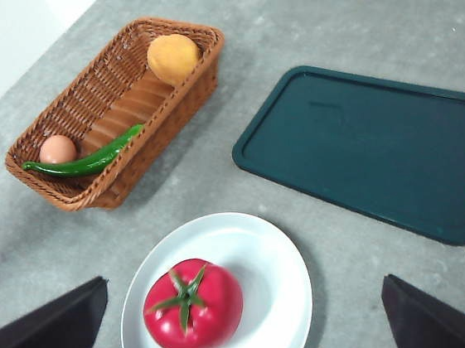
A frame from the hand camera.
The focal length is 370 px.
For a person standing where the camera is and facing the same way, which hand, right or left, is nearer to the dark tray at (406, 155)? right
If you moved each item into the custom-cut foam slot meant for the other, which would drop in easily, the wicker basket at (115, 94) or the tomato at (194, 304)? the tomato
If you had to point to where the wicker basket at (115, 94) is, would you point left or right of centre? left
